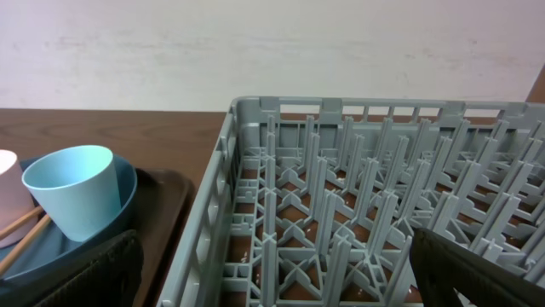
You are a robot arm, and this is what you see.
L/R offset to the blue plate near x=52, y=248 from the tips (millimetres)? left 229 mm
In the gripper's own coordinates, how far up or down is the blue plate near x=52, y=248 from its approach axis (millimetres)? down 140 mm
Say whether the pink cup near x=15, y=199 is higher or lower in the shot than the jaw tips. higher
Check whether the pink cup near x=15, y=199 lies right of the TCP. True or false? false
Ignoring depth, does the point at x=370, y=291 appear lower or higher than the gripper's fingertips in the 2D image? lower
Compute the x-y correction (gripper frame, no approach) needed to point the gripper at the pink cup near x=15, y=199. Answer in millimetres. left 256 mm, down 87 mm
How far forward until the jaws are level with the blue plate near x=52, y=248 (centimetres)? 14.5 cm
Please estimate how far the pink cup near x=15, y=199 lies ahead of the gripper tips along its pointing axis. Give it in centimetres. 15.7 cm
